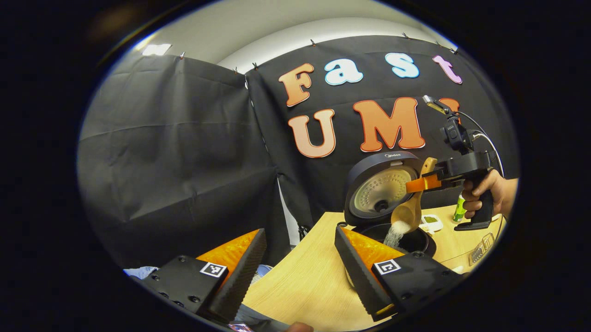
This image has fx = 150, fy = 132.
Please determine how far apart the spot at (401, 186) and the spot at (296, 191) are. Give it in mm.
899 mm

Which is farther away in this picture, the spot at (284, 273) or the spot at (202, 155)?
The spot at (202, 155)

What is the depth value of the spot at (335, 58), in mm?
673 mm

What's the depth to the spot at (328, 145), in mm?
867 mm

How far from the camera would you say the spot at (311, 114) is, in mm?
870 mm

Which is at less depth: the spot at (401, 186) or the spot at (296, 191)?
The spot at (401, 186)

How far would I have to move to get from the spot at (311, 114) to the spot at (202, 155) in a straight line, in mm?
692 mm

